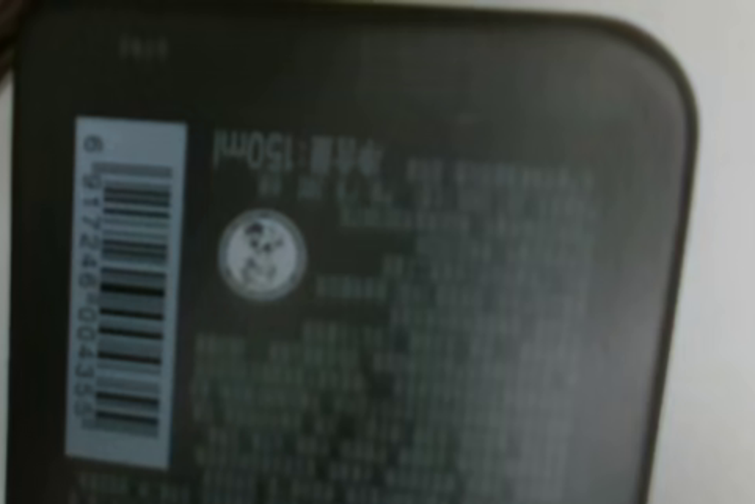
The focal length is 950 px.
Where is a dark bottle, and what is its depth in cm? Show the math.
Pixel: (344, 394)
Edges: (10, 373), (661, 387)
Size in the image = sqrt((661 - 10)**2 + (387 - 373)**2) = 651 px
Real size ~ 6.4 cm
Distance from the camera = focal length * real size / size in the image = 950 * 6.4 / 651 = 9.3 cm
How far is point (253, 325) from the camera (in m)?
0.09
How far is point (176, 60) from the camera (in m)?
0.09
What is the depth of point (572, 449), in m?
0.09
